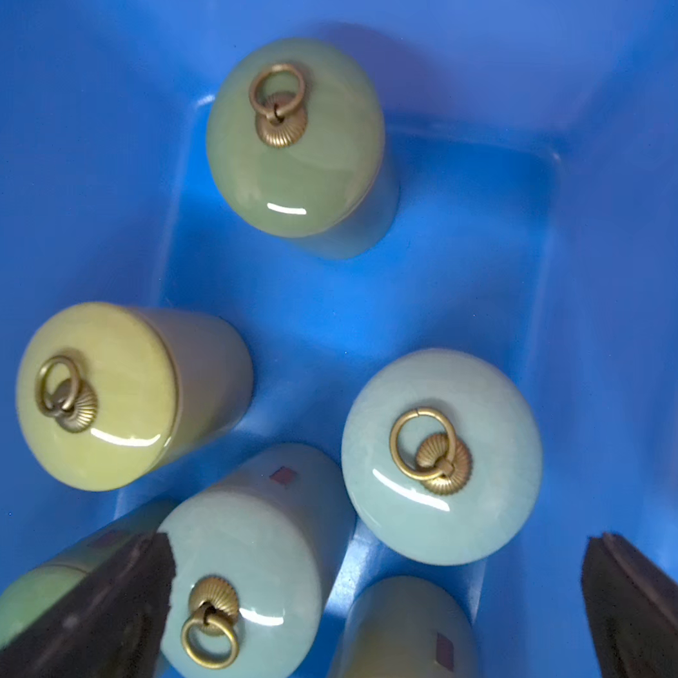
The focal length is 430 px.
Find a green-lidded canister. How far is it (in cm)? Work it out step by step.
Position in the image: (300, 167)
Edge pixels: (211, 170), (384, 134)
Span in pixels = √((384 − 211)² + (170 − 134)²) = 177 px
Actual span ≈ 7.8 cm
Distance from the camera = focal length × actual span ÷ span in pixels = 430 × 7.8 ÷ 177 = 18.9 cm
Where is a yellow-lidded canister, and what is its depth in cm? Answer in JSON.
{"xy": [133, 385], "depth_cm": 18.8}
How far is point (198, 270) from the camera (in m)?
0.283
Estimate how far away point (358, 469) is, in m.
0.172
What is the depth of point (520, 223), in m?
0.259
